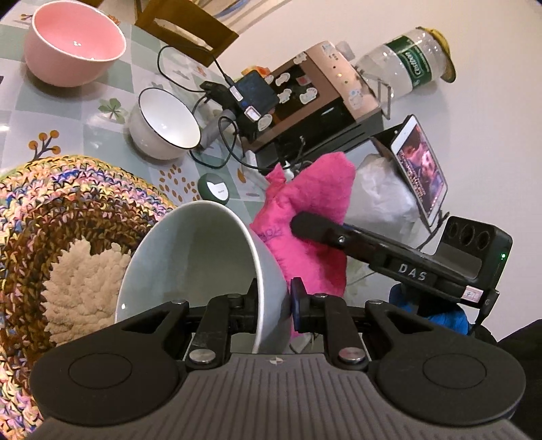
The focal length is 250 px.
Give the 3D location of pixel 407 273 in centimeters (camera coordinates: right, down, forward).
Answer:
(9.4, 3.8, 16.7)

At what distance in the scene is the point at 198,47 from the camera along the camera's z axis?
0.713 metres

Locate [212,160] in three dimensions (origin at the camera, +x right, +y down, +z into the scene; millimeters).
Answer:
(-130, -119, 475)

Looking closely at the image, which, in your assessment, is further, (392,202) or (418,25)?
(418,25)

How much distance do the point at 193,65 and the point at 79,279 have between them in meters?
0.686

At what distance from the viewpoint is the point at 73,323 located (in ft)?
0.449

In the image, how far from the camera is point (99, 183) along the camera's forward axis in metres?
0.223

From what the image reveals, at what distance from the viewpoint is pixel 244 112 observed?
0.443 metres

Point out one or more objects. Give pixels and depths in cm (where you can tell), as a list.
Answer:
- small green round gadget (214, 188): 39.9 cm
- sticker-covered box (315, 102): 53.2 cm
- white bowl (166, 125): 34.1 cm
- phone (422, 169): 46.6 cm
- pink bowl (73, 51)
- pink cloth (317, 186): 19.7 cm

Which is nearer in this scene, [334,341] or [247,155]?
[334,341]

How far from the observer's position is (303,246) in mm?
203

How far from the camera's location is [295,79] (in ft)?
1.967

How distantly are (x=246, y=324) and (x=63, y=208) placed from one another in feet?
0.696

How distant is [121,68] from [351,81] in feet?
1.785

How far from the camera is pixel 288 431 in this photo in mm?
36

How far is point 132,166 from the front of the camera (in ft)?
0.945

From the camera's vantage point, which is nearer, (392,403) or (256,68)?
(392,403)

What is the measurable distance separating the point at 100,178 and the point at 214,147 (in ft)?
0.993
